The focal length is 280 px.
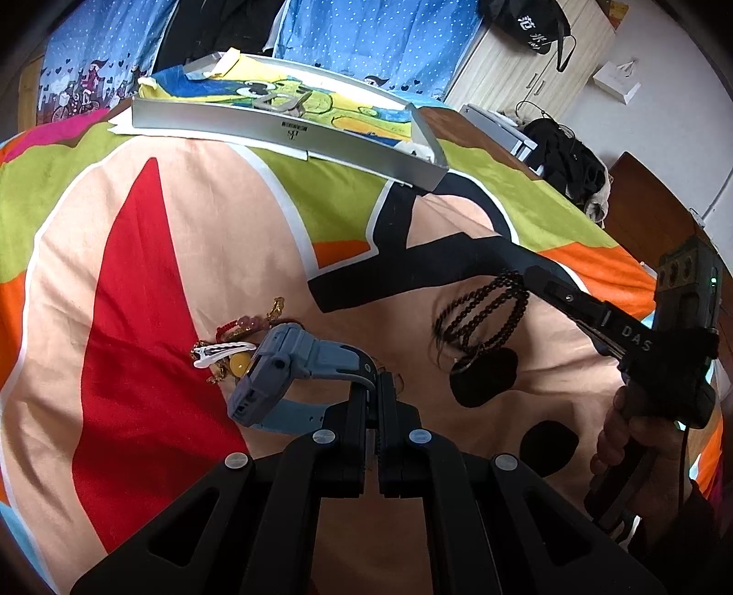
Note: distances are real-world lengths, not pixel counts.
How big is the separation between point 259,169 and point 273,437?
21.6 centimetres

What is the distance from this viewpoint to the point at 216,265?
0.652 ft

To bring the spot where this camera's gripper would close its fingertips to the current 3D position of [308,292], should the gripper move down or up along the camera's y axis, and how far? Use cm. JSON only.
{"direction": "up", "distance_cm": 4.8}

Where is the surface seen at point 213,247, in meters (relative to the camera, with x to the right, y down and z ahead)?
(-0.125, -0.049, 0.198)

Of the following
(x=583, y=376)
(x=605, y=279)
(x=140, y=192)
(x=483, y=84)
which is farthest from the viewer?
(x=483, y=84)

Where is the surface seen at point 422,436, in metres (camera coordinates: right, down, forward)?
(0.016, 0.038, 0.078)

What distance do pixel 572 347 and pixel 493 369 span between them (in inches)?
5.39

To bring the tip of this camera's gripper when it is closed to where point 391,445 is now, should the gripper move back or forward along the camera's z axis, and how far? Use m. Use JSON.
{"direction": "back", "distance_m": 0.055}

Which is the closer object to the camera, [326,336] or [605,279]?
[326,336]

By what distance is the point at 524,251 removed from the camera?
0.339m

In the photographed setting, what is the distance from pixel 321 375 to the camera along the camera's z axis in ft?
0.342

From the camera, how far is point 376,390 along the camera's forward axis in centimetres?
10.8

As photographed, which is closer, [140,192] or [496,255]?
[140,192]

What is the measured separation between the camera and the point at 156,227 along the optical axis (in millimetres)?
174

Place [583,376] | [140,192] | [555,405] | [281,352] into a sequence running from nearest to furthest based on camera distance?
[281,352]
[140,192]
[555,405]
[583,376]

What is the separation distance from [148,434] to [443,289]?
28.4 cm

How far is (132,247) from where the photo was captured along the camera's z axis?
6.34 inches

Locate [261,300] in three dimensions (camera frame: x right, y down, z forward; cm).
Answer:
(-8.6, -0.7, 21.6)

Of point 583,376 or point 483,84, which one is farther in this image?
point 483,84

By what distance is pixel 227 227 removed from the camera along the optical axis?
8.01 inches

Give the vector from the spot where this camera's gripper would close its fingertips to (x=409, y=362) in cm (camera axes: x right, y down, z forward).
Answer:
(3.7, 1.3, 11.3)

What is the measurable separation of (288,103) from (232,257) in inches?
6.42

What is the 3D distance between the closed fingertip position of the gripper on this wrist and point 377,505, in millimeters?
79

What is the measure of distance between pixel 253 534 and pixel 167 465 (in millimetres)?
108

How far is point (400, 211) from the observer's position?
26.4 centimetres

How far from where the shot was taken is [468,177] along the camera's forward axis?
36.0cm

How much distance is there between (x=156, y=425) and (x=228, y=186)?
0.195m
